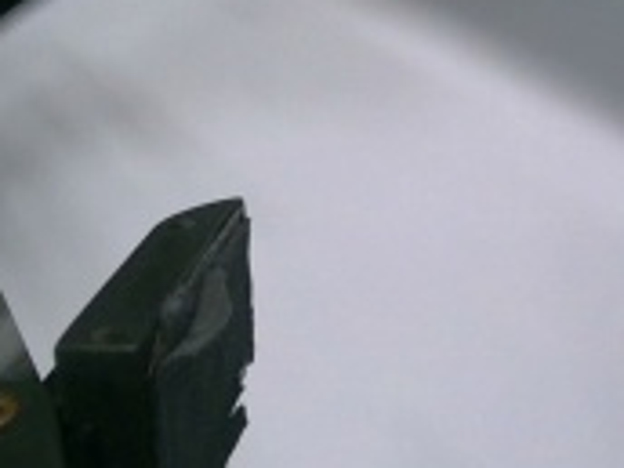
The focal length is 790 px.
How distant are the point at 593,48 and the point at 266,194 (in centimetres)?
15.1

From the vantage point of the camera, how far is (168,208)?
1.217 feet

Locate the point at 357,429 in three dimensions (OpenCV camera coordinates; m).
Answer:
(0.016, 0.065, 0.264)

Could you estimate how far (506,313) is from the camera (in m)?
0.263

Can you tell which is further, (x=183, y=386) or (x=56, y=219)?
(x=56, y=219)

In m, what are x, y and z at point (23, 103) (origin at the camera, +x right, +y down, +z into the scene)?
(-0.165, -0.077, 0.481)

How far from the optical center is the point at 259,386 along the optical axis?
292 millimetres

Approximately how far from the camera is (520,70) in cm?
32.2

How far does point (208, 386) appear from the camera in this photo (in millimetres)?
84

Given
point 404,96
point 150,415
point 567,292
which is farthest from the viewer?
point 404,96

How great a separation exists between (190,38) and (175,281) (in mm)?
385

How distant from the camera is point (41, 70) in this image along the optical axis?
0.494 m

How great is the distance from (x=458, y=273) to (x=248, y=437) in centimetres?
9.3

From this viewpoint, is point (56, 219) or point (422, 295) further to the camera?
point (56, 219)

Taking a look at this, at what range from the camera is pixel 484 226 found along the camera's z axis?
286mm

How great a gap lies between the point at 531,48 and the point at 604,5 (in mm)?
36

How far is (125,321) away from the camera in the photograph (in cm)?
7.5

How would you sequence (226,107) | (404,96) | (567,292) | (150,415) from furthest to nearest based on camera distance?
1. (226,107)
2. (404,96)
3. (567,292)
4. (150,415)

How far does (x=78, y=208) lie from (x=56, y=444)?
0.347m

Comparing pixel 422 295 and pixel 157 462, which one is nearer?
pixel 157 462

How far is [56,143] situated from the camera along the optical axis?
17.42 inches

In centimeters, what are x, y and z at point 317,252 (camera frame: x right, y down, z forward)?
(0.3, 0.7, 31.6)

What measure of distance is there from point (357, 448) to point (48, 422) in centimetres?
20.2
